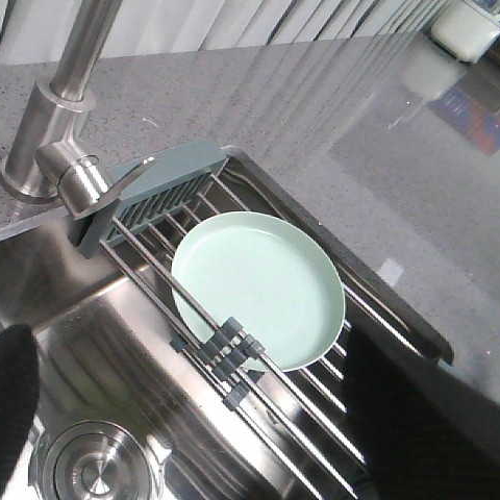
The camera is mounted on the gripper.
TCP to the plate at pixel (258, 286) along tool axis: 38.9 cm
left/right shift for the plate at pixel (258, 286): 7.6 cm to the right
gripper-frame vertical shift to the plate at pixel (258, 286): 19.3 cm down
